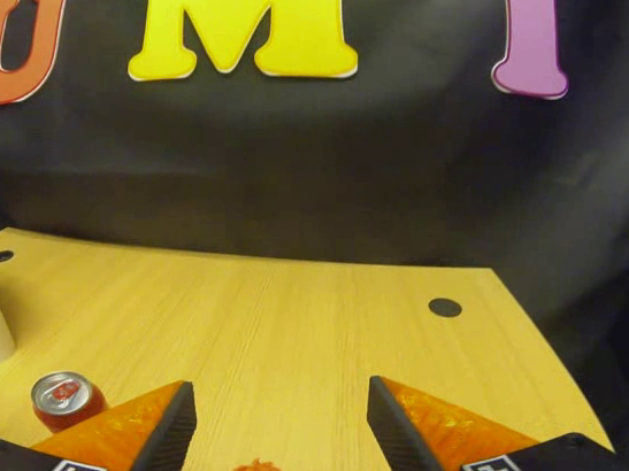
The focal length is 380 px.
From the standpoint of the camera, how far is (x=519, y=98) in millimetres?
496

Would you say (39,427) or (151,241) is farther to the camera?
(151,241)

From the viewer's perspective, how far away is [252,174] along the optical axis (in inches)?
22.89

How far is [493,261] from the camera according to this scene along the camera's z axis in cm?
65.9

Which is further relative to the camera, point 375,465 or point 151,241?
point 151,241

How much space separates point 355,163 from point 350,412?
408mm

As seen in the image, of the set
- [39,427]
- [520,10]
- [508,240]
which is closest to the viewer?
[39,427]

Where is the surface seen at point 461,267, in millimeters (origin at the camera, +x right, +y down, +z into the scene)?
(291, 72, 683)

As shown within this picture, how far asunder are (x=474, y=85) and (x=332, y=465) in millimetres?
600

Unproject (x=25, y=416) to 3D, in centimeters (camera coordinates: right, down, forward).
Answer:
(-30.6, 23.1, 25.9)

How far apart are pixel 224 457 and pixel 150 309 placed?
29.2 cm

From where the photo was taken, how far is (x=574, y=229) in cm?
58.9

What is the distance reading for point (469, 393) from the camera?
38.1cm

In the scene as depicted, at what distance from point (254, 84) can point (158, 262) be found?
0.396m

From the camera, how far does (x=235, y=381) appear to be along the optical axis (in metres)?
0.388

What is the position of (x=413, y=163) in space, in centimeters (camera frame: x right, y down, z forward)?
(16.1, -12.9, 56.7)

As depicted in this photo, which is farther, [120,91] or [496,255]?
[496,255]

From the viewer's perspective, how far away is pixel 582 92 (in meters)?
0.476

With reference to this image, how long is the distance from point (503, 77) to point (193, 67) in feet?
1.616

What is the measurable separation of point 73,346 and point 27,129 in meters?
0.486

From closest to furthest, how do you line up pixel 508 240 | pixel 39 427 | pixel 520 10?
pixel 39 427 → pixel 520 10 → pixel 508 240

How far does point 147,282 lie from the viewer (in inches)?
22.29

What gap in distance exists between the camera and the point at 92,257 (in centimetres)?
61.9
